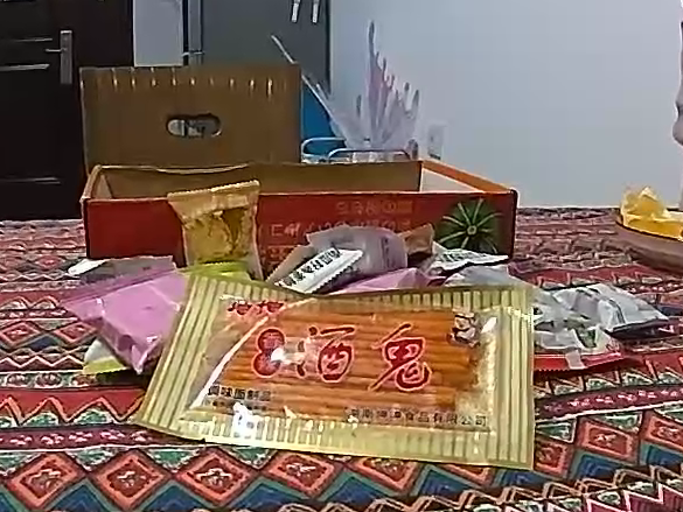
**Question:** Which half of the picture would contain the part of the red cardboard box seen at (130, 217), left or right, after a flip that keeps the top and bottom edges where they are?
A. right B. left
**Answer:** A

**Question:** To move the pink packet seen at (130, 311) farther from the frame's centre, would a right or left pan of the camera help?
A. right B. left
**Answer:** A

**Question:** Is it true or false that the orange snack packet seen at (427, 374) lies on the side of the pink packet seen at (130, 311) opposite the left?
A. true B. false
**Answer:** A

